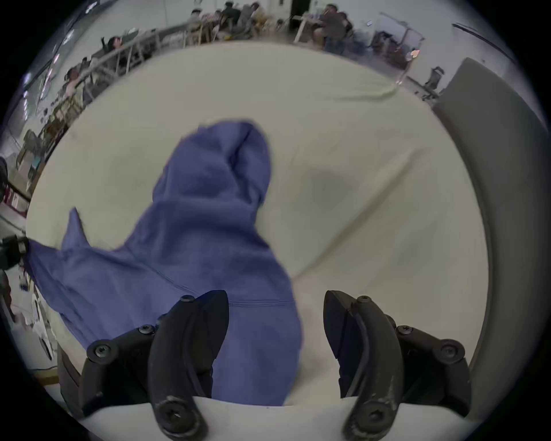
The depth of the point at column 361, row 96 is 32 centimeters.
The depth of the point at column 381, row 99 is 34 centimeters.
From the point at column 381, row 99 to the point at column 361, row 96 it is 10 centimeters.
